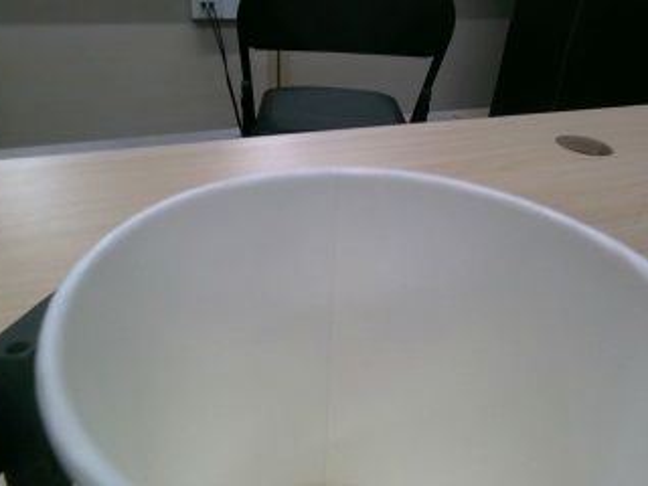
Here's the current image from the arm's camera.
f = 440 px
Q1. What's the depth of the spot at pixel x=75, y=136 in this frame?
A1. 136.4 cm

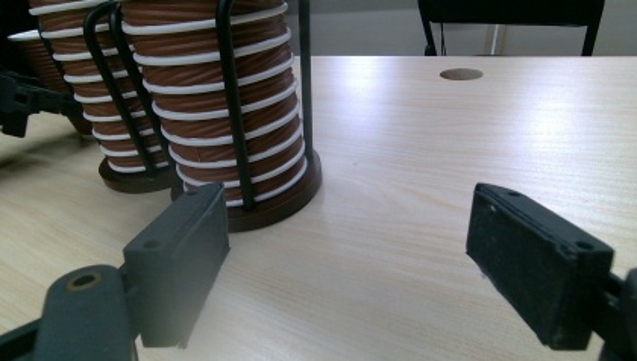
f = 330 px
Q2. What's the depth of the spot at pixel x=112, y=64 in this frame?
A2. 21.4 cm

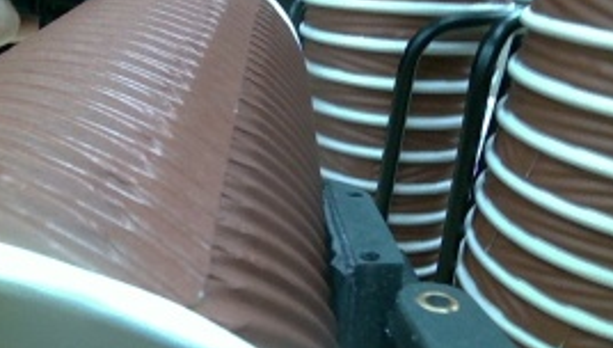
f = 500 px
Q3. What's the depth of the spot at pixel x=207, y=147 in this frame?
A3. 7.4 cm

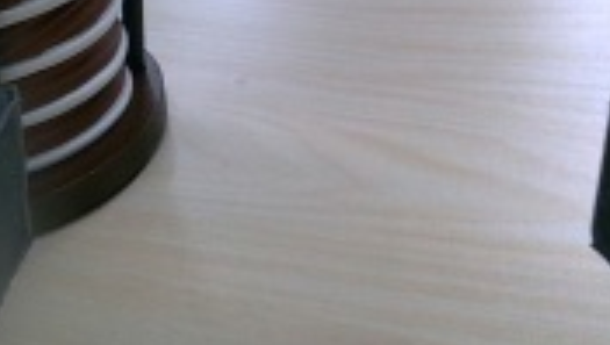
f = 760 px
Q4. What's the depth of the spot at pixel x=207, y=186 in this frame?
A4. 21.2 cm

